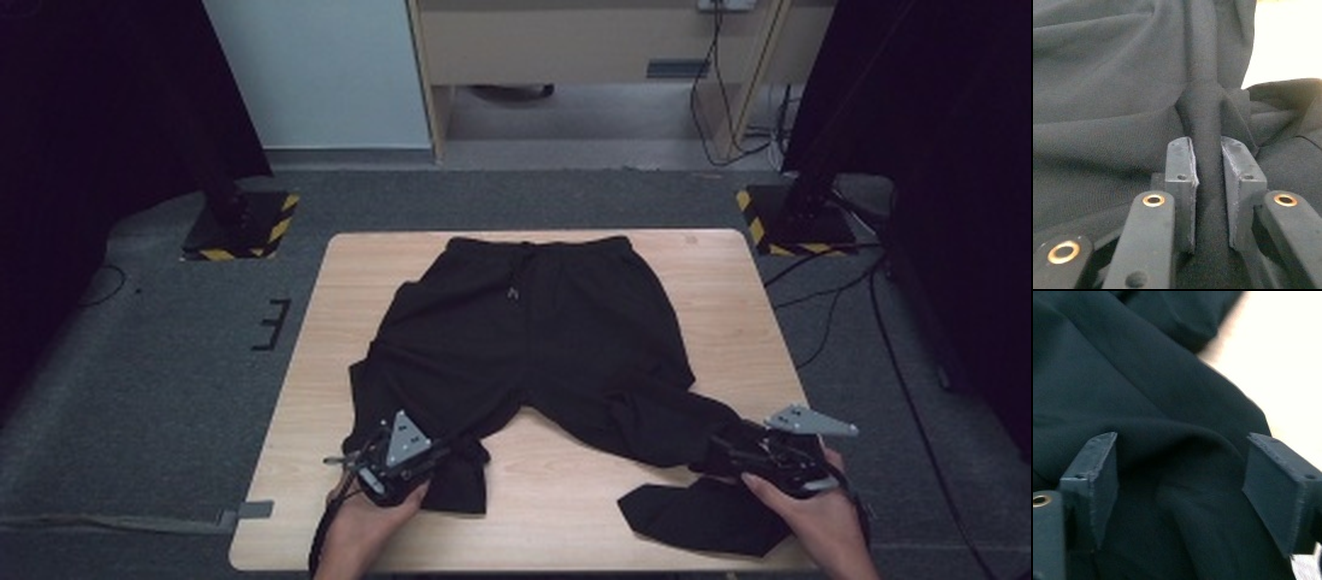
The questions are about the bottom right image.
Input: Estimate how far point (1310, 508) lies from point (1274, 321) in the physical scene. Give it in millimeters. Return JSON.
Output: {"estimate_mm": 180}
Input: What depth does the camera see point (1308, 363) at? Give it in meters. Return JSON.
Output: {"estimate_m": 0.187}
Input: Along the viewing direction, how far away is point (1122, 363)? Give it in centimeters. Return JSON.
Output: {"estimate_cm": 16.8}
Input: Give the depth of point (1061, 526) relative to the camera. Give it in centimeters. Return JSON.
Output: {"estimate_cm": 5.7}
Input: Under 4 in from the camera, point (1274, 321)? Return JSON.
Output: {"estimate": false}
